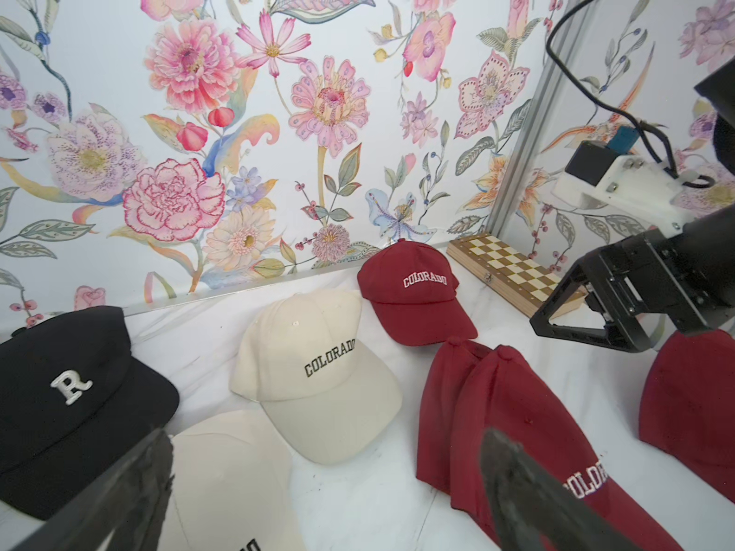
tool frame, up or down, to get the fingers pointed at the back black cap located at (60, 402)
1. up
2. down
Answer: 2
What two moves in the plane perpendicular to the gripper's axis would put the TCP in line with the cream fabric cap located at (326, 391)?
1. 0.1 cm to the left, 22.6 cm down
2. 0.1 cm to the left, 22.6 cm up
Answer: 1
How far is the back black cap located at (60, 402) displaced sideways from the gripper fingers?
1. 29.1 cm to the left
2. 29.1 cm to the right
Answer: 1
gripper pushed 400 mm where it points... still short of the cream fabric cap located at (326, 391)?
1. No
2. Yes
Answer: 1
